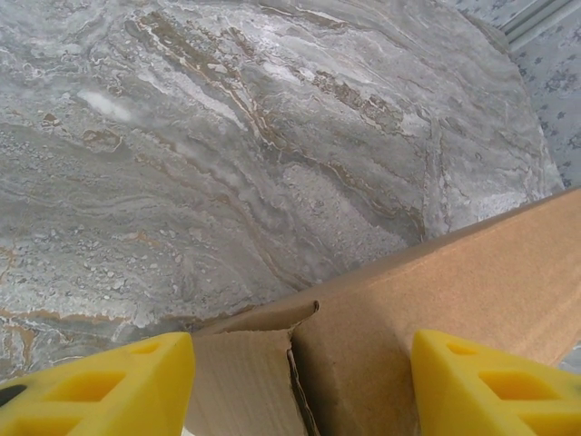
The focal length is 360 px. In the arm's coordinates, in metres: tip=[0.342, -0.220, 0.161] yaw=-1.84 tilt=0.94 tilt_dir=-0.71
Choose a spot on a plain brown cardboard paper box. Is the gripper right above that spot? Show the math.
Plain brown cardboard paper box: pixel (321, 353)
Where the gripper would land: (299, 352)
Gap right in the picture ≈ 0.000 m
Gap up in the picture ≈ 0.000 m
Picture right, in the arm's axes = (cos(yaw), sin(yaw)) = (cos(-1.84), sin(-1.84)) = (-0.266, -0.964)
Picture up, in the arm's axes = (-sin(yaw), cos(yaw)) = (0.964, -0.266)
Move = gap right × picture right + gap up × picture up = 0.000 × (-0.266, -0.964) + 0.000 × (0.964, -0.266) = (0.000, 0.000) m
New position = tip + move = (0.342, -0.220) + (0.000, 0.000) = (0.342, -0.220) m
Length of the move = √(0.000² + 0.000²) = 0.000 m
Lined up (within 0.02 m)? 0.000 < 0.02, so yes
